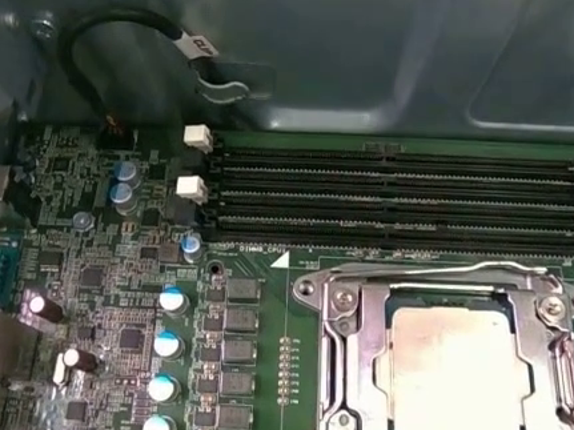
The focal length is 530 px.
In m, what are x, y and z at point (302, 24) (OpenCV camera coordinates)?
(0.005, -0.057, 0.163)

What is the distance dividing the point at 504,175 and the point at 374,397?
97mm

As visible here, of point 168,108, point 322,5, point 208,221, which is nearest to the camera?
point 322,5

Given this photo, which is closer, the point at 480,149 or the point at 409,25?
the point at 409,25

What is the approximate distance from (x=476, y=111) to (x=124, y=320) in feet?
0.478

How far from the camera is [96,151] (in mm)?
204

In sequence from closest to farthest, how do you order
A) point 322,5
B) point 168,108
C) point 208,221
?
point 322,5
point 208,221
point 168,108

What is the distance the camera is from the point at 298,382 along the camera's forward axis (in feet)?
0.559

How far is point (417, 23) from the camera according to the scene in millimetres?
160

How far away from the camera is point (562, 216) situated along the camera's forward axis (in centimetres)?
19.2

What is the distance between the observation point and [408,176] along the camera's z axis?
198mm

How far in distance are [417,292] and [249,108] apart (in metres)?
0.091

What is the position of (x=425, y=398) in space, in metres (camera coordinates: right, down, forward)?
(0.043, 0.057, 0.162)

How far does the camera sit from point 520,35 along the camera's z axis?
0.528 feet

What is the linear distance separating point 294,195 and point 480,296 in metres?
0.074

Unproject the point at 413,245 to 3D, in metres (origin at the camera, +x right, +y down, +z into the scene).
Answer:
(0.045, 0.011, 0.189)

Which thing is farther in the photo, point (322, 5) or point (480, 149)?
point (480, 149)

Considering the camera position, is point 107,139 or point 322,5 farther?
point 107,139

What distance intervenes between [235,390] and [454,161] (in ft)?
0.381

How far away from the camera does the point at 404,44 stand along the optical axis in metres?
0.168

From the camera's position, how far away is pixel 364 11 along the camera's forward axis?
157 millimetres

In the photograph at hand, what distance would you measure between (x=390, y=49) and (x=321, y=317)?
0.294 feet

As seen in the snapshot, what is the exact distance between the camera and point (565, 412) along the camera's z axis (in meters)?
0.165
